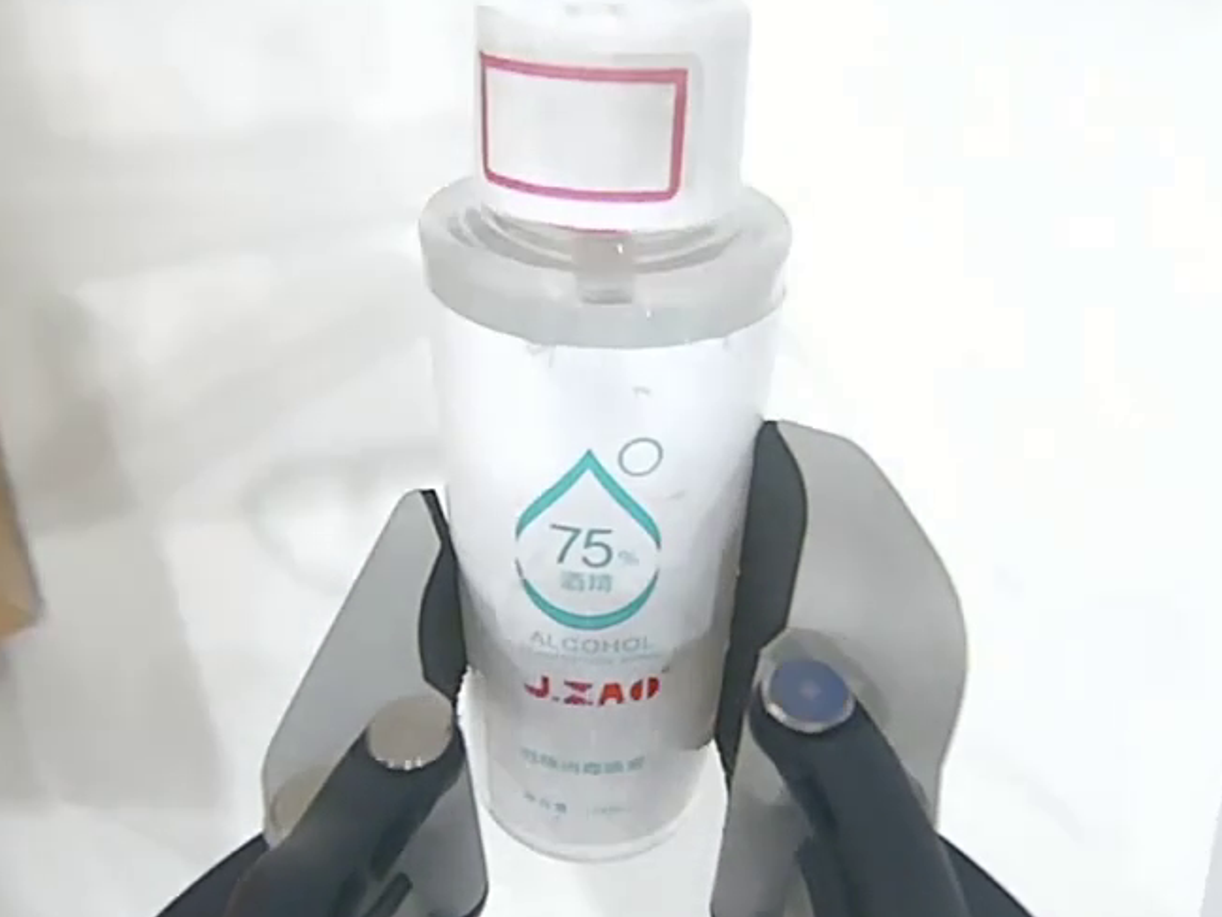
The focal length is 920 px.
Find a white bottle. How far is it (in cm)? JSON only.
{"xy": [608, 261], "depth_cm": 8.4}
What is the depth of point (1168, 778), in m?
0.303
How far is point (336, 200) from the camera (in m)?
0.285
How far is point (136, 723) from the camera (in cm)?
35.1
